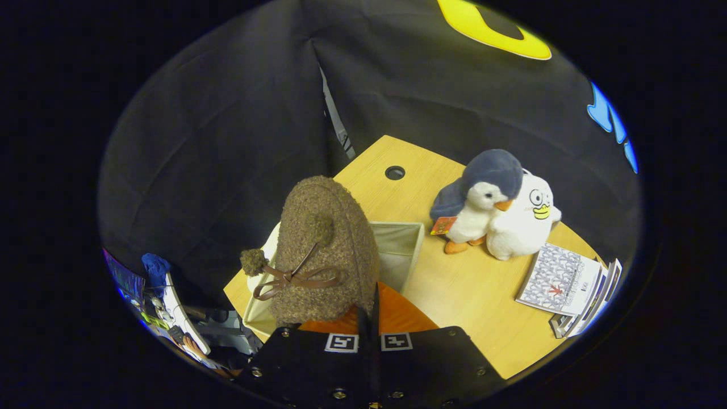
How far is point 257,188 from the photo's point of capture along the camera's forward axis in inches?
25.75

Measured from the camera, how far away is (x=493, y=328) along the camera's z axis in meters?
0.244

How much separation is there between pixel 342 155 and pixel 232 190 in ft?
1.896

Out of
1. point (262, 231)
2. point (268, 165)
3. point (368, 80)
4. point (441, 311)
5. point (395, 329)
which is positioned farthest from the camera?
point (262, 231)

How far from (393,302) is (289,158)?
2.454ft

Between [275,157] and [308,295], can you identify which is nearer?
[308,295]

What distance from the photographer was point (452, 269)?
34.5cm

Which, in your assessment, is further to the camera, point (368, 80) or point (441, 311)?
point (368, 80)

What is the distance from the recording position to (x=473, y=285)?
315 mm

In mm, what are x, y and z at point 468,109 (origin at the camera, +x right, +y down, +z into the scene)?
(272, -320, 383)

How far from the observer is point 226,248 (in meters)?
0.661

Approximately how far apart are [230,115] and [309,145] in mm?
377

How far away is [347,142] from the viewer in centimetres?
90.2

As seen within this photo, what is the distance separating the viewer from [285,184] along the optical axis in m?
0.755

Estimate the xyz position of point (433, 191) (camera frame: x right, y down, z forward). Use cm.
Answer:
(16.8, -6.1, 46.9)

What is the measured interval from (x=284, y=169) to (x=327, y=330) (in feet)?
2.498

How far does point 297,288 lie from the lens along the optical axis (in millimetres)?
103

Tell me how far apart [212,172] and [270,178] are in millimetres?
254

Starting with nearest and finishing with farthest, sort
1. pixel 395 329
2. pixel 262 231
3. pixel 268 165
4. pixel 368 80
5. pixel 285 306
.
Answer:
1. pixel 395 329
2. pixel 285 306
3. pixel 368 80
4. pixel 268 165
5. pixel 262 231

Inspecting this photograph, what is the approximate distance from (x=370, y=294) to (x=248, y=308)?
0.730 feet

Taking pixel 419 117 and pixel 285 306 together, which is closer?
pixel 285 306

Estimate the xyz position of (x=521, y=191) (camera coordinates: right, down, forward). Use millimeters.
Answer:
(255, -39, 235)

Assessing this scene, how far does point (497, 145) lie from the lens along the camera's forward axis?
408 mm
